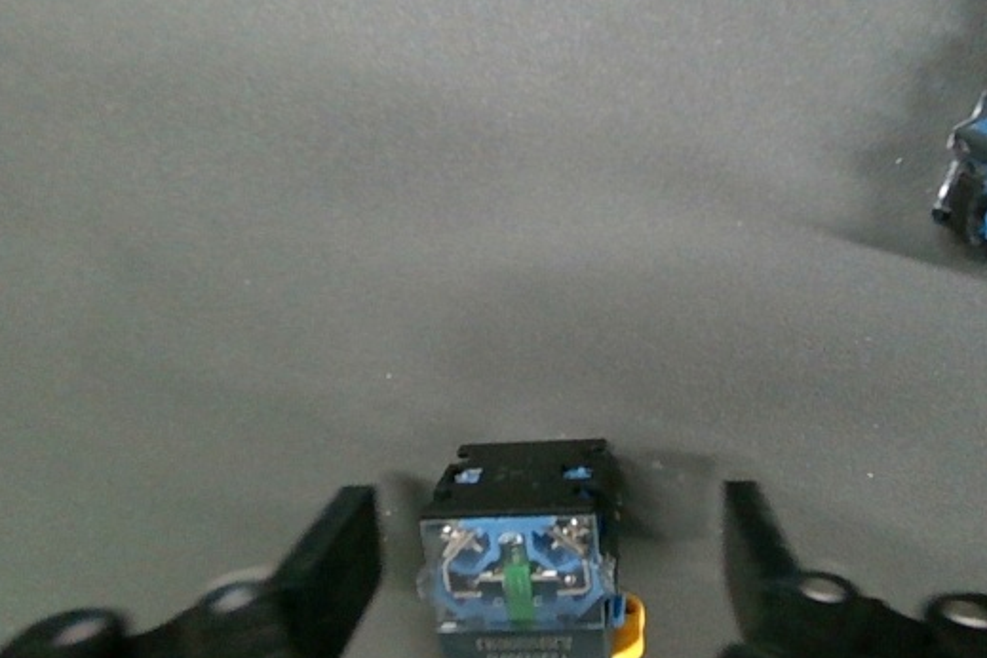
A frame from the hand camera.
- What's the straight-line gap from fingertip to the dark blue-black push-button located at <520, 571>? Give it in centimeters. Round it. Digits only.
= 3
